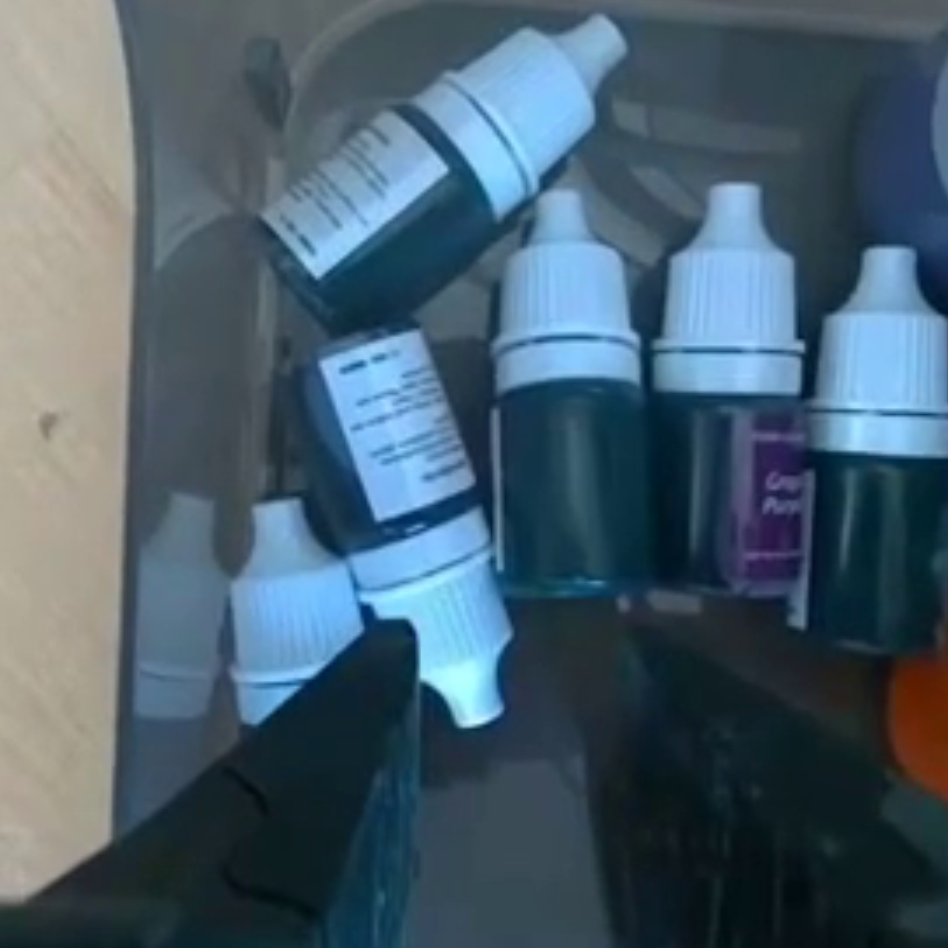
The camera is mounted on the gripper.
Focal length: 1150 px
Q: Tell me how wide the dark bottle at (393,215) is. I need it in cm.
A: 1.8 cm
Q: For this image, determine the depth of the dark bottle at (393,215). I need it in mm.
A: 130 mm
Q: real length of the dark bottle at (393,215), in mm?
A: 52 mm
